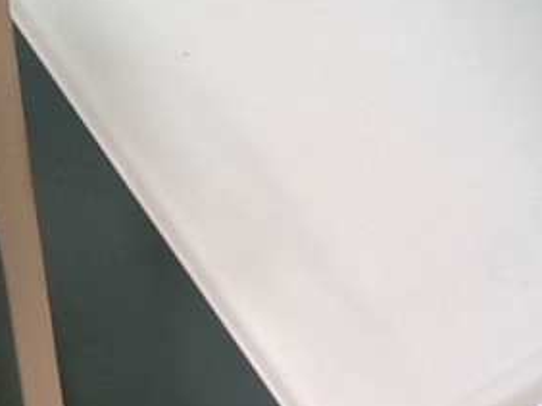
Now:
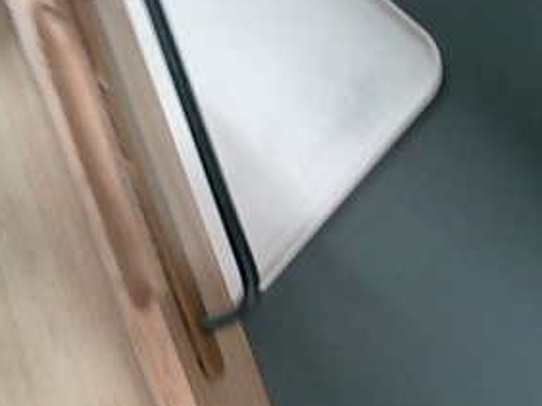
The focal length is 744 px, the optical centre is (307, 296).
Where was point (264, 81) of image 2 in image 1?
[514, 169]
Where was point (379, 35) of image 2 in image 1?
out of view
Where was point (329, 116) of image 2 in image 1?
out of view
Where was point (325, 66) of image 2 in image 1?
out of view
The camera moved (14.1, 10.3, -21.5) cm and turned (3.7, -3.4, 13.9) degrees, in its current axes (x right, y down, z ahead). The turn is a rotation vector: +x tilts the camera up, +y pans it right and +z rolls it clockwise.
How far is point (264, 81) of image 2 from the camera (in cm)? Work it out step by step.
Same point in image 1: (514, 169)
Lens distortion: small
With the camera's turn undone = (514, 169) rotated by (-3.7, 3.4, -13.9) degrees = (528, 164)
Parallax in x = 528 - 264 = 264 px
Pixels from centre = 528 - 307 = 221 px
Depth = (focal length · move right - pixels from centre · move ahead) / parallax = (744 · 14.1 - 221 · (-21.5)) / 264 = (10490.4 - (-4751.5)) / 264 = 15241.9 / 264 = 57.7 cm
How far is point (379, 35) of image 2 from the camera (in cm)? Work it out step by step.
Same point in image 1: out of view, so can't triangulate
Estimated depth ≈ 56.1 cm
